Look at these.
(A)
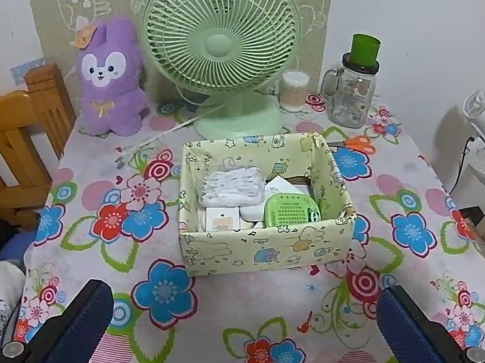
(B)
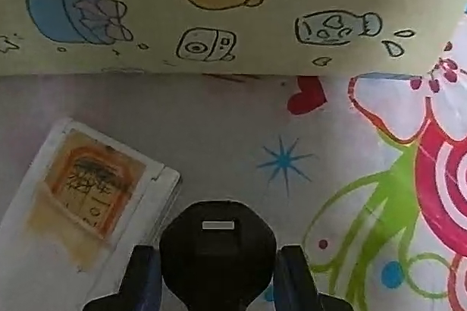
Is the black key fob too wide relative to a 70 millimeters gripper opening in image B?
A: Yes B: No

B: No

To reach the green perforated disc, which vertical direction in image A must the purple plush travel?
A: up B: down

B: down

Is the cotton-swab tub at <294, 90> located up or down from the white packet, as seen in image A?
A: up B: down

A: up

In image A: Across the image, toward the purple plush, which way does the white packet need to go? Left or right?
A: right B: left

B: left

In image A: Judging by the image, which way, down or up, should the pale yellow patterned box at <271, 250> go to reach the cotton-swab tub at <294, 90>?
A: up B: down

A: up

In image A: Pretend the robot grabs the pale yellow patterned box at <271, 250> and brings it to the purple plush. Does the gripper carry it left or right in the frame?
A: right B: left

B: left

